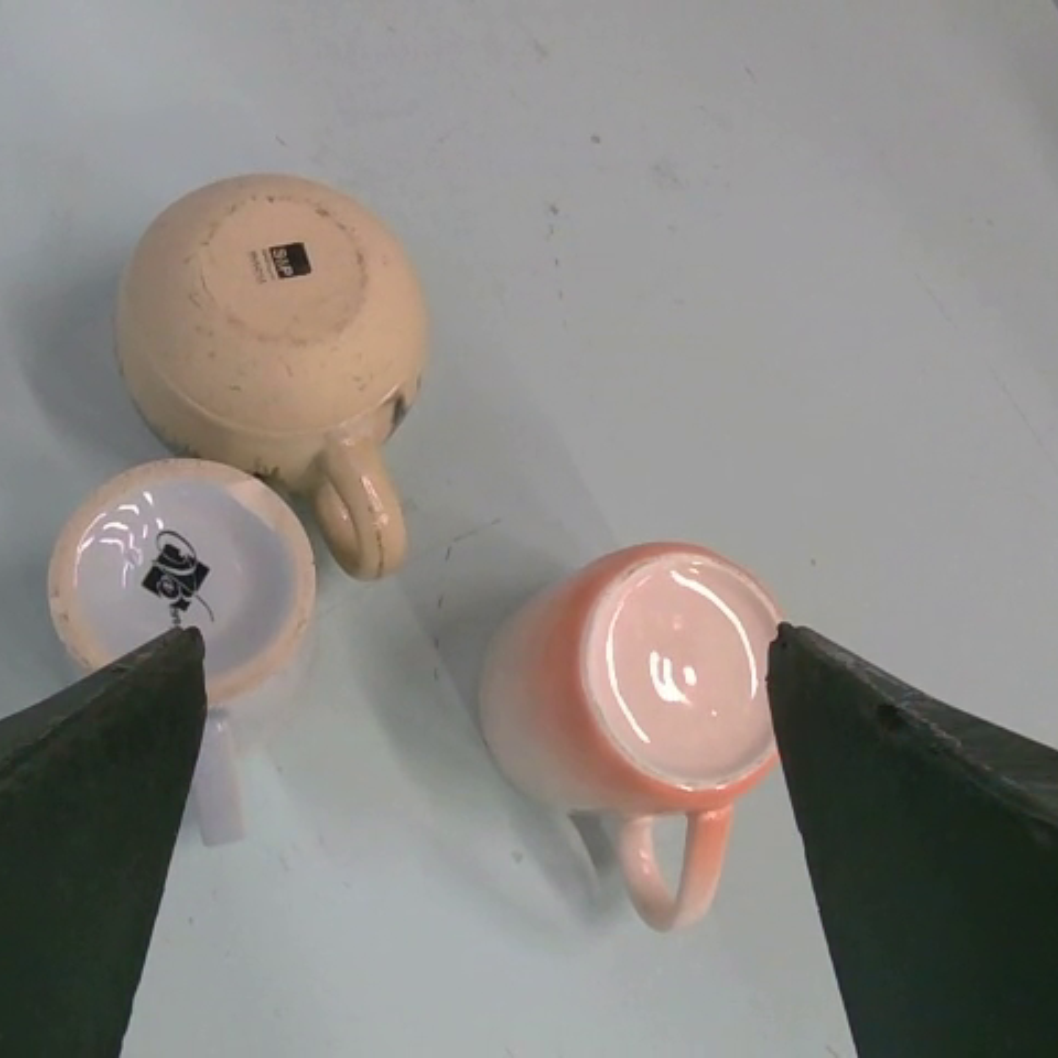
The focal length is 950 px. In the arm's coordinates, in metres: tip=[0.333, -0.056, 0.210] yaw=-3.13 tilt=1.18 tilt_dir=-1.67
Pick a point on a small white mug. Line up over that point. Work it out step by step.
Small white mug: pixel (184, 545)
Going straight down, the gripper lands at: (346, 745)
Offset right in the image ~ -0.054 m
Offset up in the image ~ 0.045 m
Image right, in the arm's axes = (cos(yaw), sin(yaw)) = (cos(-3.13), sin(-3.13)) = (-1.000, -0.012)
Image up, in the arm's axes = (-sin(yaw), cos(yaw)) = (0.012, -1.000)
Move = offset right * image right + offset up * image up = -0.054 * (-1.000, -0.012) + 0.045 * (0.012, -1.000) = (0.055, -0.044) m
Goal = tip + move = (0.333, -0.056) + (0.055, -0.044) = (0.388, -0.100) m
Distance to move = sqrt(0.055**2 + (-0.044)**2) = 0.070 m
Lined up to begin with (within 0.02 m)? 0.070 >= 0.02, so no
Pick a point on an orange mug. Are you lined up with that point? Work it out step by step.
Orange mug: pixel (624, 706)
Going straight down, the gripper lands at: (346, 745)
Offset right in the image ~ 0.071 m
Offset up in the image ~ 0.006 m
Image right, in the arm's axes = (cos(yaw), sin(yaw)) = (cos(-3.13), sin(-3.13)) = (-1.000, -0.012)
Image up, in the arm's axes = (-sin(yaw), cos(yaw)) = (0.012, -1.000)
Move = offset right * image right + offset up * image up = 0.071 * (-1.000, -0.012) + 0.006 * (0.012, -1.000) = (-0.071, -0.007) m
Goal = tip + move = (0.333, -0.056) + (-0.071, -0.007) = (0.262, -0.063) m
Distance to move = sqrt((-0.071)**2 + (-0.007)**2) = 0.071 m
Lined up (within 0.02 m)? 0.071 >= 0.02, so no
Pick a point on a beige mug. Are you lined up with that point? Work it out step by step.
Beige mug: pixel (267, 307)
Going straight down, the gripper lands at: (346, 745)
Offset right in the image ~ -0.038 m
Offset up in the image ~ 0.117 m
Image right, in the arm's axes = (cos(yaw), sin(yaw)) = (cos(-3.13), sin(-3.13)) = (-1.000, -0.012)
Image up, in the arm's axes = (-sin(yaw), cos(yaw)) = (0.012, -1.000)
Move = offset right * image right + offset up * image up = -0.038 * (-1.000, -0.012) + 0.117 * (0.012, -1.000) = (0.039, -0.117) m
Goal = tip + move = (0.333, -0.056) + (0.039, -0.117) = (0.372, -0.173) m
Distance to move = sqrt(0.039**2 + (-0.117)**2) = 0.123 m
Lined up (within 0.02 m)? 0.123 >= 0.02, so no
